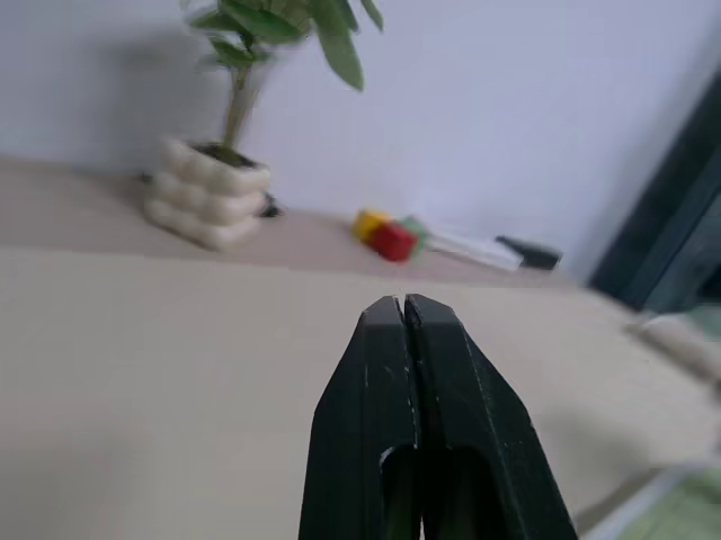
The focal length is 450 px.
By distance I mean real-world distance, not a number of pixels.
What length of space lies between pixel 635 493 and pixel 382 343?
1.065 ft

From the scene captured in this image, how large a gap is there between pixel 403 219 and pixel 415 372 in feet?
2.247

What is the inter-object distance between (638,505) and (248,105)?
43.8cm

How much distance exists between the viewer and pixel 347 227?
25.32 inches

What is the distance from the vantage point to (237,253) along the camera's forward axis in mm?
430

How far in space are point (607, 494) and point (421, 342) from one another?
0.296 m

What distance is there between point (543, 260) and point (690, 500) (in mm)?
597

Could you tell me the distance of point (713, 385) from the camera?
2.055 feet

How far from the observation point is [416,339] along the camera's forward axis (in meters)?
0.076

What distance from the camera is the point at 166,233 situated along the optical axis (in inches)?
16.19

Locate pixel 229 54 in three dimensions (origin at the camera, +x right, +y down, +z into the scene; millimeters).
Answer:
(-102, -172, 347)

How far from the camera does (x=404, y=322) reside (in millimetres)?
83

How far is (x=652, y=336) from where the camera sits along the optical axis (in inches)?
27.11

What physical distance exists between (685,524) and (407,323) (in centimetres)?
31.8

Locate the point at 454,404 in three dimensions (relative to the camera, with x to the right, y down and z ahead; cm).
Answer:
(1.3, 1.9, 6.3)

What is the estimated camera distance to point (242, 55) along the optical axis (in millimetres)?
353

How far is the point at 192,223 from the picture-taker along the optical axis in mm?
410

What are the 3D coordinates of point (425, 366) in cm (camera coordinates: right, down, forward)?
(1.0, 1.5, 7.0)
